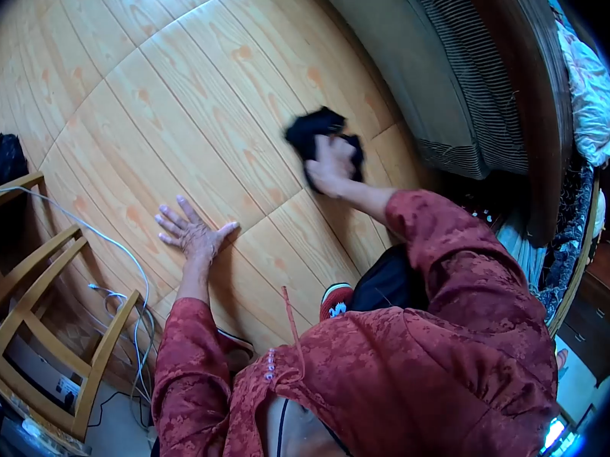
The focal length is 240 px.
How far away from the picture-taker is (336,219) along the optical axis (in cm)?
56.8

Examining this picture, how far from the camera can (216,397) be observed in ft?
0.763

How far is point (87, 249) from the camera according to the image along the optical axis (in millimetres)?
390

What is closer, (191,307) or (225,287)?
(191,307)

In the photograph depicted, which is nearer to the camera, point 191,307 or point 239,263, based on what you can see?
point 191,307

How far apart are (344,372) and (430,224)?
20.8 cm

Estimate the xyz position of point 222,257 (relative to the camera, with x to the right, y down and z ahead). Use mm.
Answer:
(-189, 68, 513)

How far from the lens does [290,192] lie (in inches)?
20.05

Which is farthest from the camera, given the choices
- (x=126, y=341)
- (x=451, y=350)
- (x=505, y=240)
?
(x=126, y=341)

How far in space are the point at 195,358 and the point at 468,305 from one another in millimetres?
330

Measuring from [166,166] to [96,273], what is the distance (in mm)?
350

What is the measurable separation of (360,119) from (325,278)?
0.413 meters

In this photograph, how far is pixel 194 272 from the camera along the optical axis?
37.9 centimetres

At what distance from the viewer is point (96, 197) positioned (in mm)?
367

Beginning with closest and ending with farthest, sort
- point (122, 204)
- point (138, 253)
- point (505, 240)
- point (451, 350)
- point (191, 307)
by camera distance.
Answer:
point (451, 350)
point (191, 307)
point (505, 240)
point (122, 204)
point (138, 253)

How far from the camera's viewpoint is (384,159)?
0.551m

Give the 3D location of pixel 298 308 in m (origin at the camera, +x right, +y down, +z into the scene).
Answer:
(-0.016, 0.222, 0.627)

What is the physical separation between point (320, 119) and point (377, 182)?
0.211 meters

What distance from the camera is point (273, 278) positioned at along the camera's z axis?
0.572 m

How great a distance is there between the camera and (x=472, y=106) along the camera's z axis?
0.952ft

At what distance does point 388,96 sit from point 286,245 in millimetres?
455

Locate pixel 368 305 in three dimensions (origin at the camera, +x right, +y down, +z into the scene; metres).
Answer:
(0.105, 0.125, 0.361)
